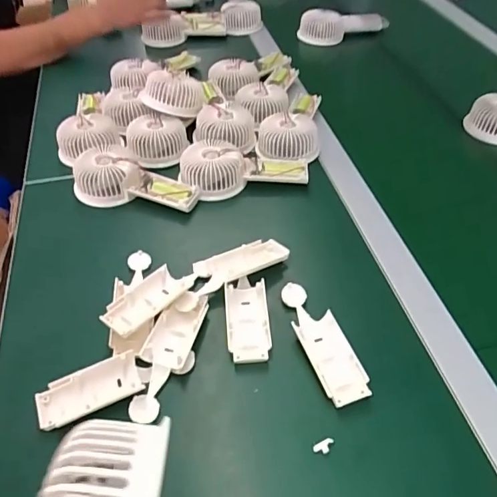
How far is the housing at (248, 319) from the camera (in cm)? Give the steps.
Opposite edges: (244, 276), (251, 362)
Real size ≈ 8.3 cm
Size in pixels = √((251 - 244)² + (362 - 276)²) = 86 px
Focal length ≈ 470 px
Distance from the camera = focal length · real size / size in pixels = 470 · 8.3 / 86 = 45.4 cm
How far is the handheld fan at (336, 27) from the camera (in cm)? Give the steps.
Opposite edges: (300, 20), (387, 27)
Real size ≈ 16.3 cm
Size in pixels = √((387 - 300)² + (27 - 20)²) = 87 px
Distance from the camera = focal length · real size / size in pixels = 470 · 16.3 / 87 = 88.1 cm
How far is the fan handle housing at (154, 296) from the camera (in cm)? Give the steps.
Opposite edges: (115, 332), (194, 274)
Real size ≈ 9.4 cm
Size in pixels = √((194 - 115)² + (332 - 274)²) = 98 px
Distance from the camera = focal length · real size / size in pixels = 470 · 9.4 / 98 = 45.1 cm
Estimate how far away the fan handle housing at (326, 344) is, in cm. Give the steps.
Opposite edges: (291, 282), (352, 403)
Real size ≈ 12.6 cm
Size in pixels = √((352 - 291)² + (403 - 282)²) = 136 px
Distance from the camera = focal length · real size / size in pixels = 470 · 12.6 / 136 = 43.5 cm
